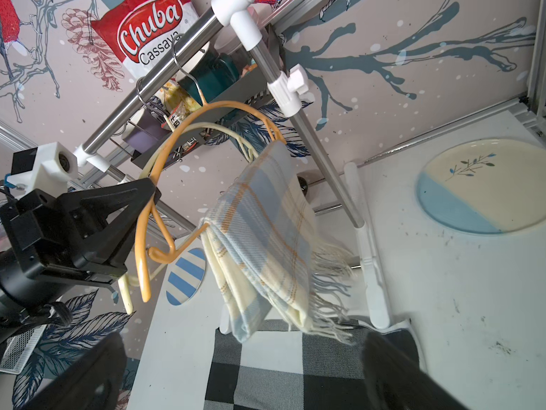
How much more forward travel do the fingers need to be level with the pale fringed scarf near (274, 266)?
Answer: 171 millimeters
How far do the fingertips need to slide left or right to match up with the pale fringed scarf near (274, 266)?
Answer: Right by 39 millimeters
